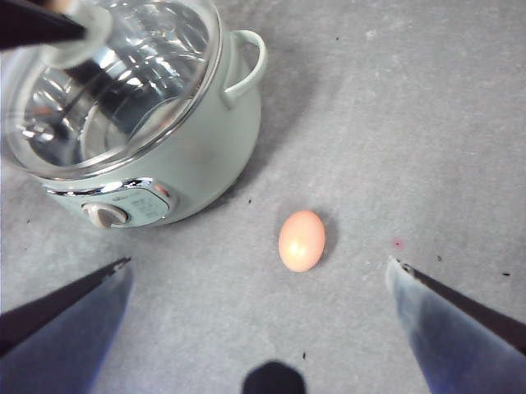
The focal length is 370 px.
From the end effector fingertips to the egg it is 21.5 cm.
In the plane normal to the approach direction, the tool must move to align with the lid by 20.4 cm left and 1.8 cm up.
